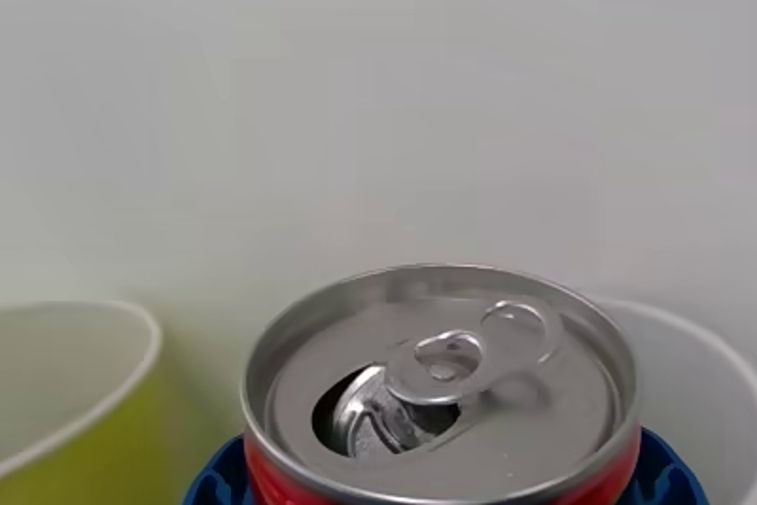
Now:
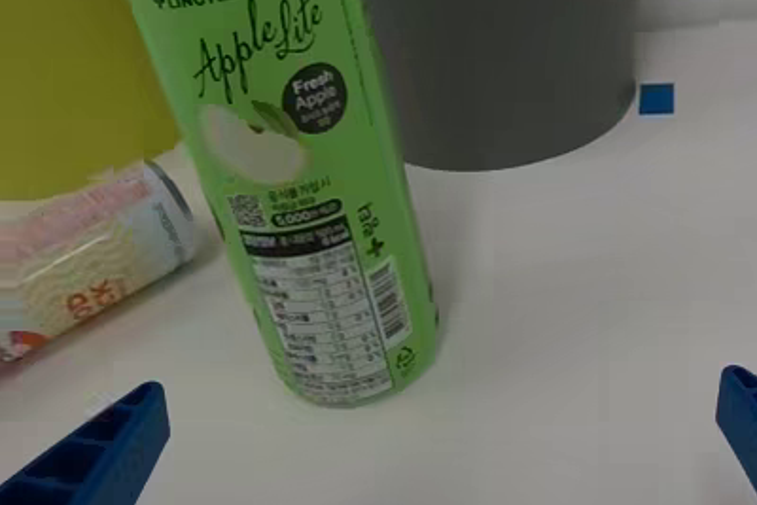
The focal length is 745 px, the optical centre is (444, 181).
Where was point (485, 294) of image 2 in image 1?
out of view
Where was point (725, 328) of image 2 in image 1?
out of view
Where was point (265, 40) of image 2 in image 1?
out of view
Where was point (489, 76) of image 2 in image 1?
out of view
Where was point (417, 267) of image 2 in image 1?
out of view
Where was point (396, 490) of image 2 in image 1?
out of view
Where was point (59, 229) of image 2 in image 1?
out of view
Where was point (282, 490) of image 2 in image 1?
out of view
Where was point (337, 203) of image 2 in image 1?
out of view
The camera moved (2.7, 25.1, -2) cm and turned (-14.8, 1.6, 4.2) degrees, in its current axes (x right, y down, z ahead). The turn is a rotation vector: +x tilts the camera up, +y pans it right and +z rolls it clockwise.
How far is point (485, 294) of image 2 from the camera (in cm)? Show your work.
Same point in image 1: out of view, so can't triangulate
Depth by eye: about 29.8 cm
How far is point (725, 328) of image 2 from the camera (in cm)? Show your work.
Same point in image 1: out of view, so can't triangulate
Depth by eye: about 26.0 cm
